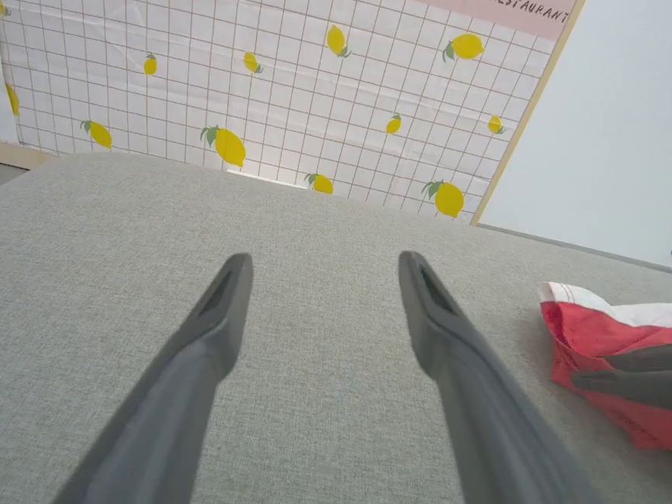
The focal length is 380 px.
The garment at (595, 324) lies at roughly 28.0 cm from the camera.
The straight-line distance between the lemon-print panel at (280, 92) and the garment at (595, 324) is 78.8 cm.
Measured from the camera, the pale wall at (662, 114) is 100.1 cm away.
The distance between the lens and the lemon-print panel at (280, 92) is 85.8 cm.
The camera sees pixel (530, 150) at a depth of 106.1 cm.
